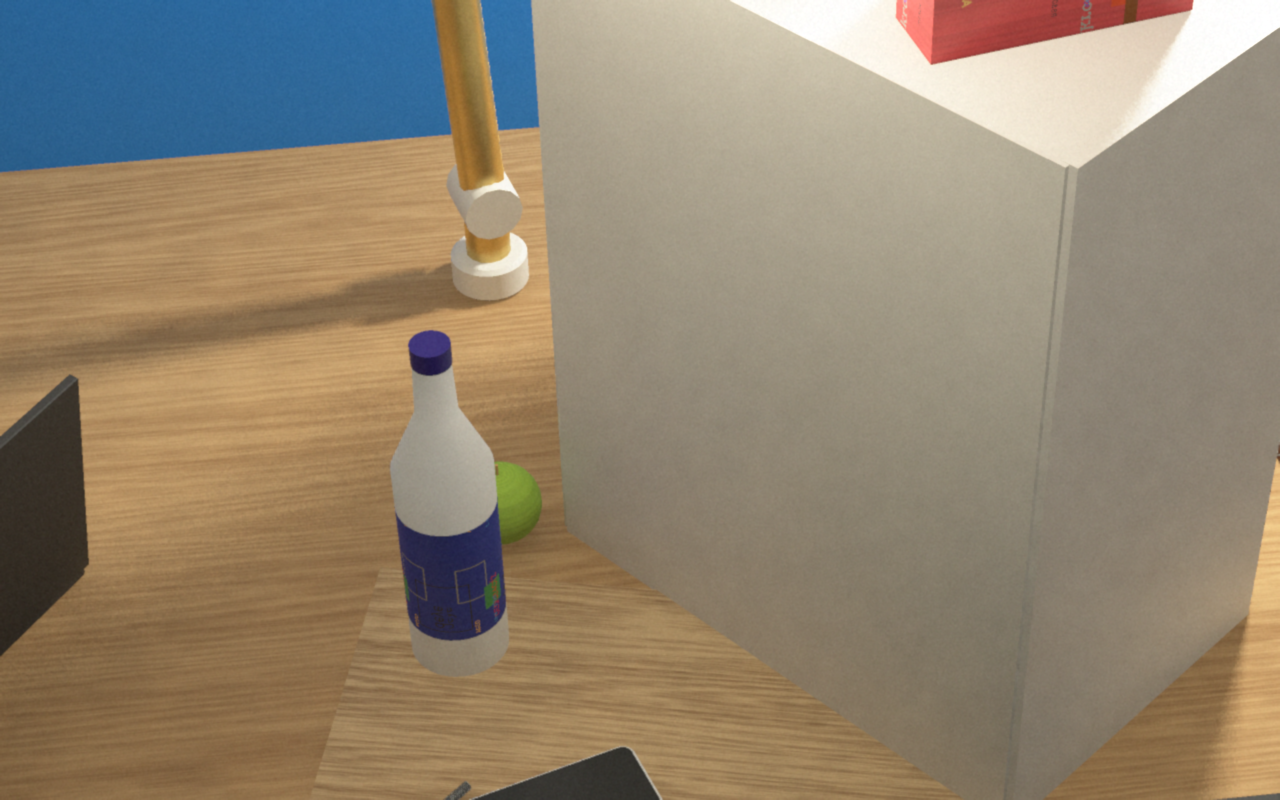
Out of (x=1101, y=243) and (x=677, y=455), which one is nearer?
(x=1101, y=243)

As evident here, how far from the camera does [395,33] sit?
2461mm

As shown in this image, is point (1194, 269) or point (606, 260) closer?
point (1194, 269)

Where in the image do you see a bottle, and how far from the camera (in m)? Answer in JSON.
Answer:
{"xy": [448, 524], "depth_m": 1.889}

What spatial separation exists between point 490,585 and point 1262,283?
608mm

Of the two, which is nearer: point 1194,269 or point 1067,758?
point 1194,269

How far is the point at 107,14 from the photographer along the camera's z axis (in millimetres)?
2414

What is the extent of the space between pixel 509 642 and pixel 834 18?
0.629m

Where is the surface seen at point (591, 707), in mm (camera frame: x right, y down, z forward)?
(-37, 233, 1967)

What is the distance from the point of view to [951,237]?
5.223 ft

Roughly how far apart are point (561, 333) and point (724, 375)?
0.180 meters

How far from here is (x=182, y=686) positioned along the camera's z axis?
1.999 metres

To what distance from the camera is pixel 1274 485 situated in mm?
2135

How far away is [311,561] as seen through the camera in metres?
2.099

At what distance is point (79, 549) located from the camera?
6.775ft

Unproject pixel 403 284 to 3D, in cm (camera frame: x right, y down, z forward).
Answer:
(-21.5, -10.5, 236.7)

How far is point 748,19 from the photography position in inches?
64.14

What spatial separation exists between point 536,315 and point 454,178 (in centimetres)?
14.2
